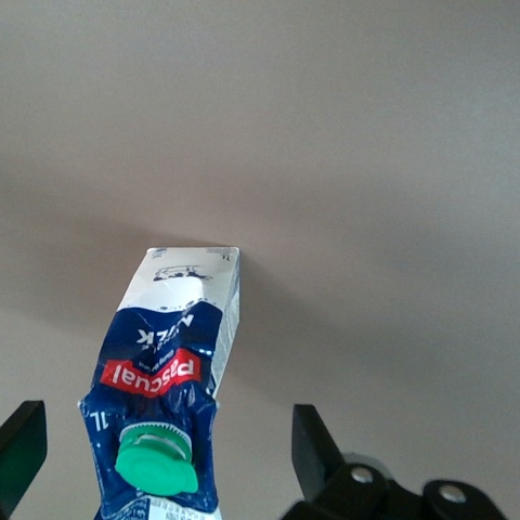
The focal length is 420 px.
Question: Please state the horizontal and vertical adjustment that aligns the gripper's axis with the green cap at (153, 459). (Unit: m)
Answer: Left 0.008 m, then down 0.019 m

